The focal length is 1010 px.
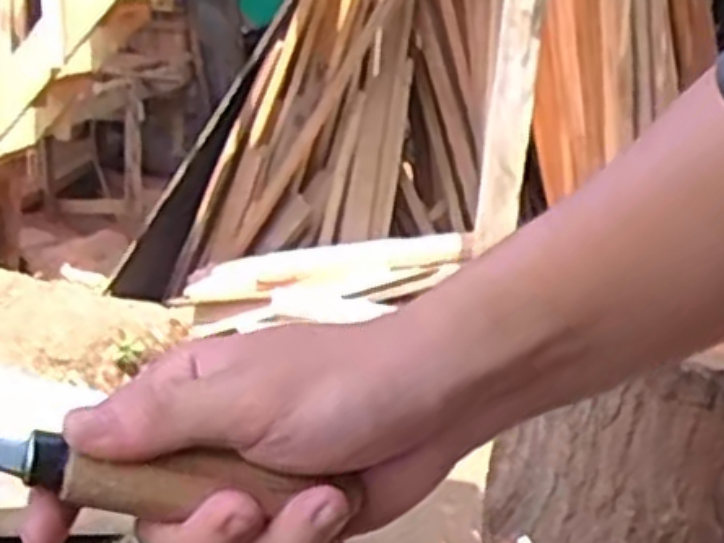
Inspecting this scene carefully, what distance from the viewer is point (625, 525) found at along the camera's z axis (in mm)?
955

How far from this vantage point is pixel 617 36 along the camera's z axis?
2755 millimetres

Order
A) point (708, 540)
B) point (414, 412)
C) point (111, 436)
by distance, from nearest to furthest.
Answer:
1. point (111, 436)
2. point (414, 412)
3. point (708, 540)

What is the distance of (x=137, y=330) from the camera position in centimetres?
246.9

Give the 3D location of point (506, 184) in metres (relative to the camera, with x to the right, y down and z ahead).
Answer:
(0.353, -0.214, 2.539)

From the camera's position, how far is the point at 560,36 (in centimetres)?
262.5

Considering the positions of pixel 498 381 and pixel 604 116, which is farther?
pixel 604 116

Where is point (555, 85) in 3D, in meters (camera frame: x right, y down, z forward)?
(0.482, -0.469, 2.603)

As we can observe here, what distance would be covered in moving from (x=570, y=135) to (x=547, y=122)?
14.4 centimetres

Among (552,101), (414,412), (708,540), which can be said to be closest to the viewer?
(414,412)

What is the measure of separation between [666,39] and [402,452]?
2613 millimetres

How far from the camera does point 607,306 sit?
0.330 m

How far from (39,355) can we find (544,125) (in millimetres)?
1358

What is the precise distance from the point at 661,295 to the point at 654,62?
2581 millimetres

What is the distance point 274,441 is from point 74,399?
6.480ft

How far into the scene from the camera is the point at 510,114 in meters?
2.536

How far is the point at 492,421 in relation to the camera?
328mm

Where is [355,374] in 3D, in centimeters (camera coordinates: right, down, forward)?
(-0.2, 3.0, 29.4)

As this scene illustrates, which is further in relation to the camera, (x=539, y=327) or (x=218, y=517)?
(x=539, y=327)

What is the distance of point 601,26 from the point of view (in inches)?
107.12

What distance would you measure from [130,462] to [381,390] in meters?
0.074

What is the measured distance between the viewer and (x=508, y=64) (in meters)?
2.544

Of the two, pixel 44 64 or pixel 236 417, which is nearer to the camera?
pixel 236 417
